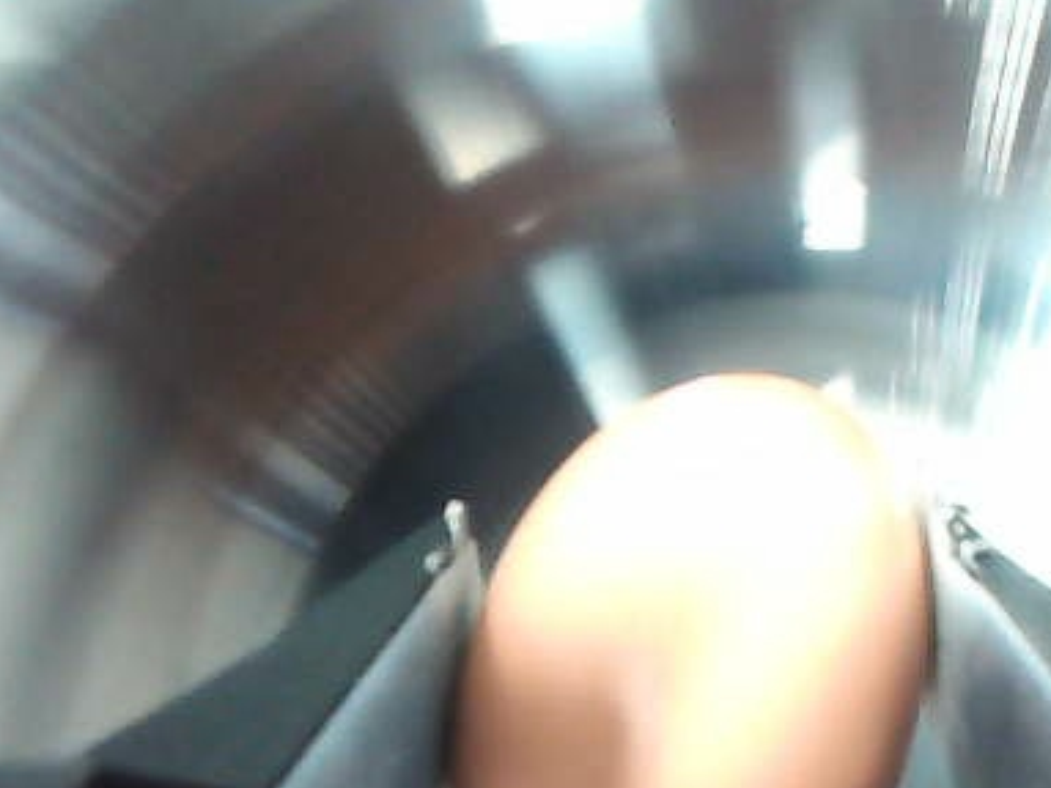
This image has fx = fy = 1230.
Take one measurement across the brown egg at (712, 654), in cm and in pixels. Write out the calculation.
True size ≈ 4.5 cm
Opposite edges: (459, 717), (928, 602)
Apparent size = sqrt((928 - 459)^2 + (717 - 602)^2) = 483 px
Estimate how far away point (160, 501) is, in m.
0.175
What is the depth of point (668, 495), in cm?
11.5
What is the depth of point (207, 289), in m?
0.174
